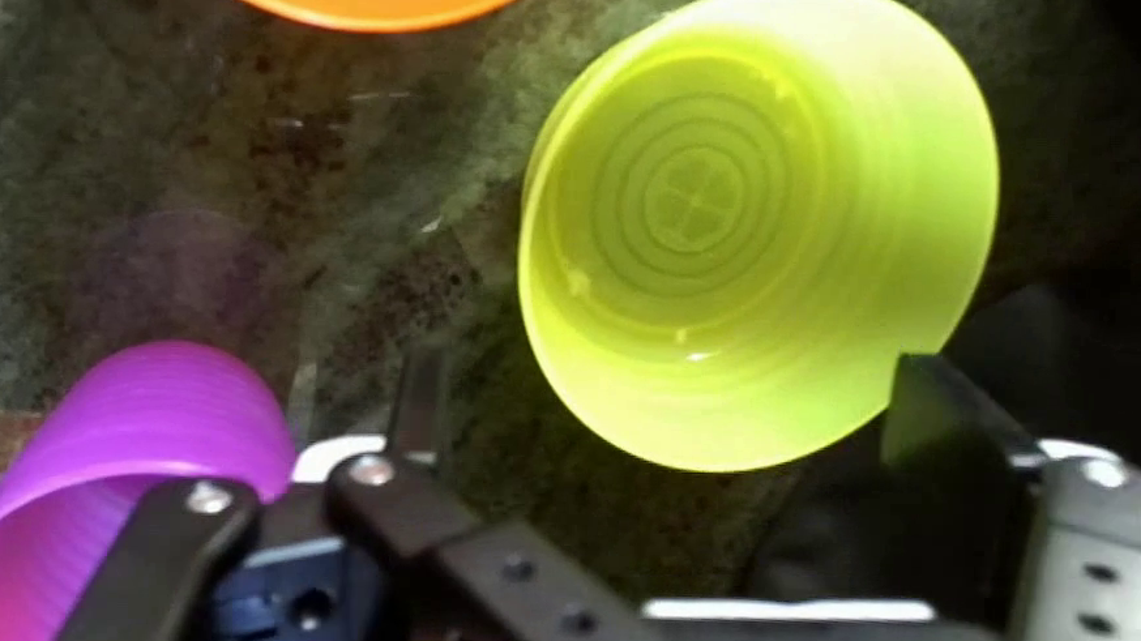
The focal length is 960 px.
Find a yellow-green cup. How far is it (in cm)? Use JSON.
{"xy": [764, 175], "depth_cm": 26.7}
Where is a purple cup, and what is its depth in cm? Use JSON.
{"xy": [166, 414], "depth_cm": 19.3}
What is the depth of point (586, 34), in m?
0.245
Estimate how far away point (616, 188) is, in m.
0.258
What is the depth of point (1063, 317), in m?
0.295
